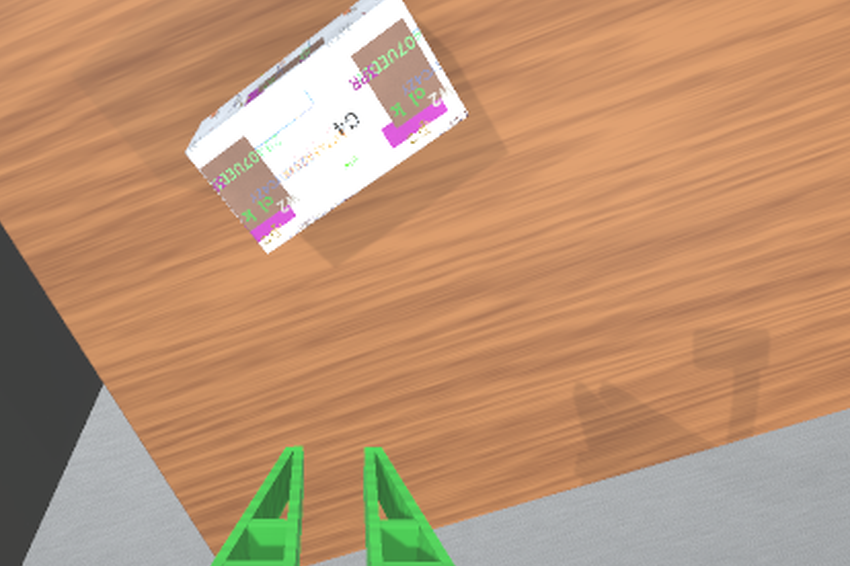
[INFO] fingertip proximity the box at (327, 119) or the spot at (551, 355): the box
[INFO] gripper advance to level with the spot at (454, 25): 333 millimetres
[INFO] fingertip approach distance the spot at (458, 33): 333 millimetres
[INFO] end effector centering move for the spot at (454, 25): 71 millimetres right, 54 millimetres up
[INFO] in-plane offset from the tool axis to the spot at (458, 33): 74 millimetres right, 50 millimetres up
